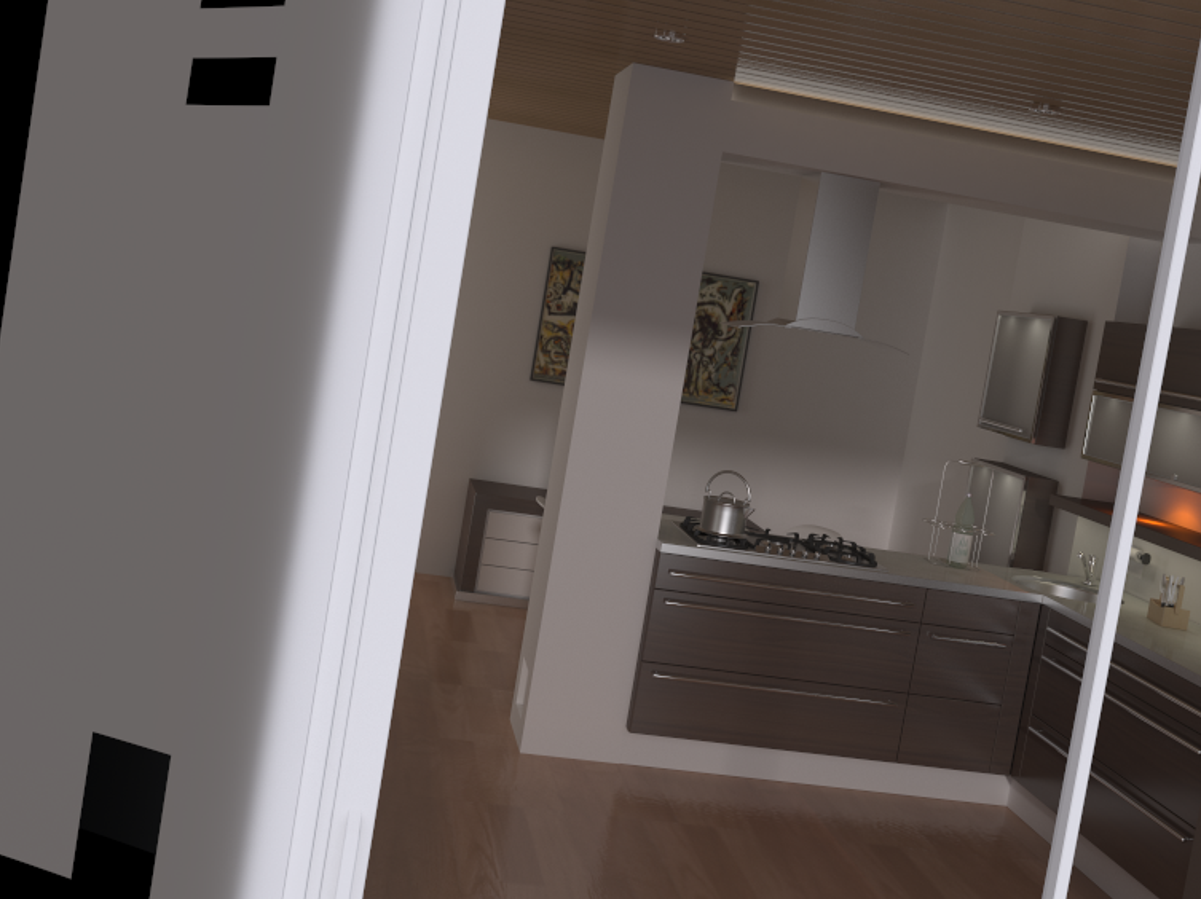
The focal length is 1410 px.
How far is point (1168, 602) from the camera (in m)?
5.439
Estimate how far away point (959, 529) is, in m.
5.994
